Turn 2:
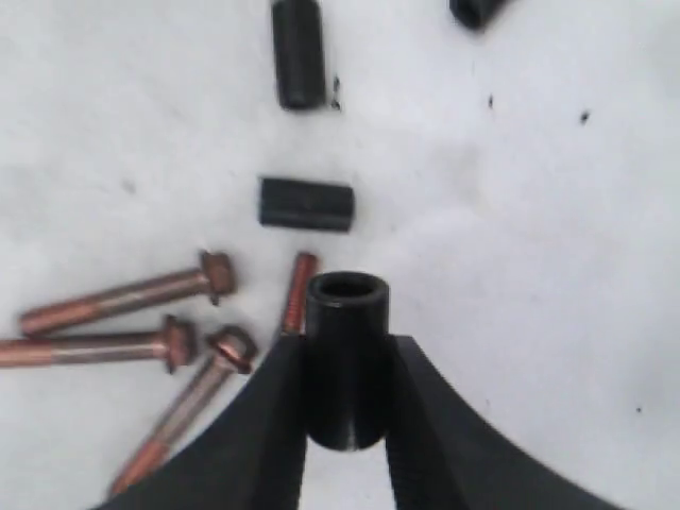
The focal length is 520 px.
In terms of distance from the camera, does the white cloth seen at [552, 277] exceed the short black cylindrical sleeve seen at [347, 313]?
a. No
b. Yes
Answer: b.
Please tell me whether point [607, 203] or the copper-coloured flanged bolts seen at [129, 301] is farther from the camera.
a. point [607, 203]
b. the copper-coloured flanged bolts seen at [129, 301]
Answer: a.
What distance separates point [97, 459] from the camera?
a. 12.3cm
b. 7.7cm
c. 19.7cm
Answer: c.
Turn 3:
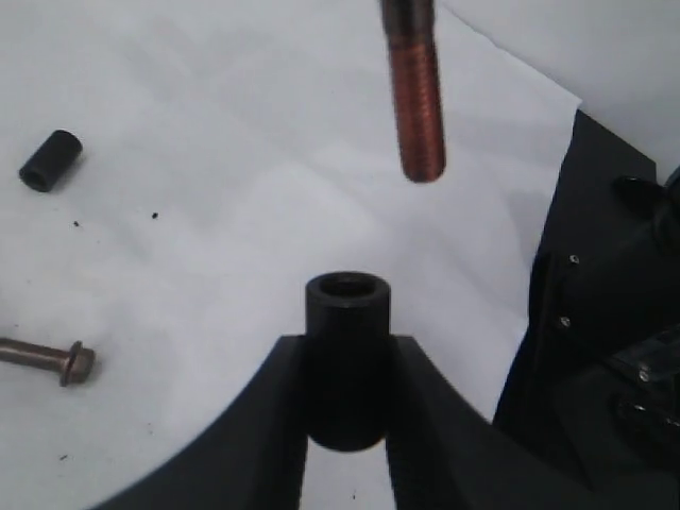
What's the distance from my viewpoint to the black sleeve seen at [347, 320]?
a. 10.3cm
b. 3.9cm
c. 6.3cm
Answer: a.
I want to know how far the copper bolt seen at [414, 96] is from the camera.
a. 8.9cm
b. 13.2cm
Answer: b.
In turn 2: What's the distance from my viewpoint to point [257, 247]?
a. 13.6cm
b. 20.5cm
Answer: b.
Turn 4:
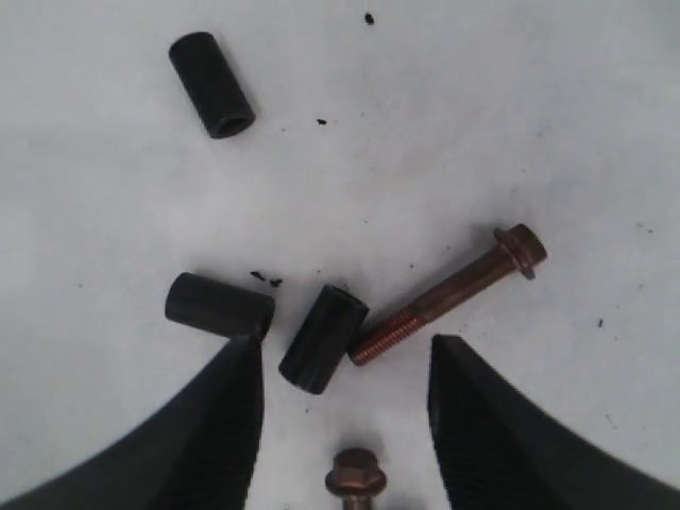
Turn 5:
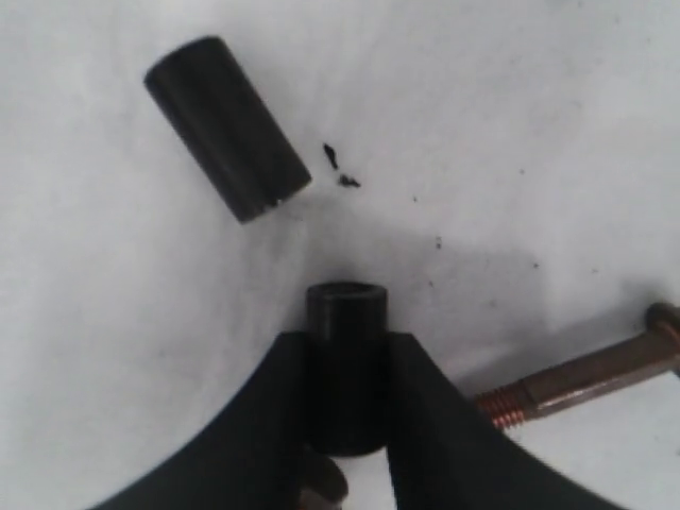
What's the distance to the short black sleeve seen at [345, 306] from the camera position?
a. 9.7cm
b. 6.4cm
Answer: a.
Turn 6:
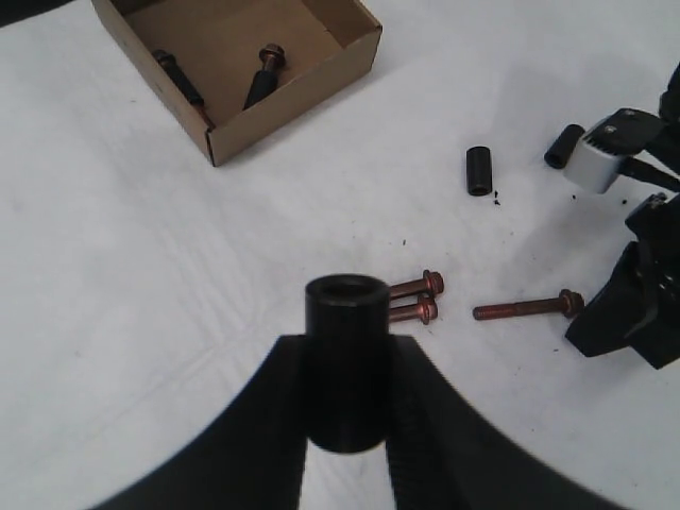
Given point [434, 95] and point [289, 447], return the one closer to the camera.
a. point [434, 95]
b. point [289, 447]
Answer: b.
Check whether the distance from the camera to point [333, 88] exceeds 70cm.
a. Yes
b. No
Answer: b.
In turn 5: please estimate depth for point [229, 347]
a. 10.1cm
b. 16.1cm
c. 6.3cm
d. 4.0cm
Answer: a.
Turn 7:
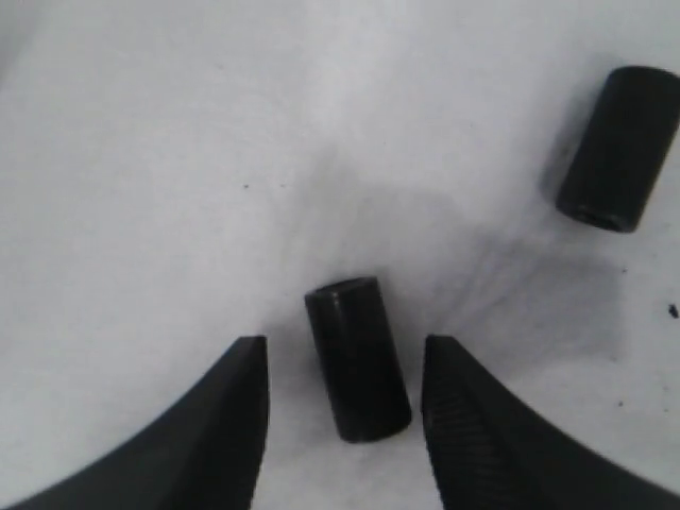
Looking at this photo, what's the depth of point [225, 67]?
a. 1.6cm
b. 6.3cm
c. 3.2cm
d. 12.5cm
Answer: d.
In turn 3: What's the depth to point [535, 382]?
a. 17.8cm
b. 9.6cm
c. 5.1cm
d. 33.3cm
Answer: d.
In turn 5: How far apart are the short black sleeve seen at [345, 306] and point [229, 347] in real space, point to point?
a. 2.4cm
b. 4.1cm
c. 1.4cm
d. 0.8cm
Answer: a.
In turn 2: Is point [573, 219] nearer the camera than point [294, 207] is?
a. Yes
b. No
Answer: b.
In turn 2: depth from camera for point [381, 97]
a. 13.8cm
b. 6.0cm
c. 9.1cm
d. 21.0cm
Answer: d.
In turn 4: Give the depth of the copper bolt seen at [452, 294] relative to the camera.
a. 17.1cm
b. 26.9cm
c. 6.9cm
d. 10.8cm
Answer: a.
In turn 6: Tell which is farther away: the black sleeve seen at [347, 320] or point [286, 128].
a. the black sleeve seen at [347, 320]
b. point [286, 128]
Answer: b.
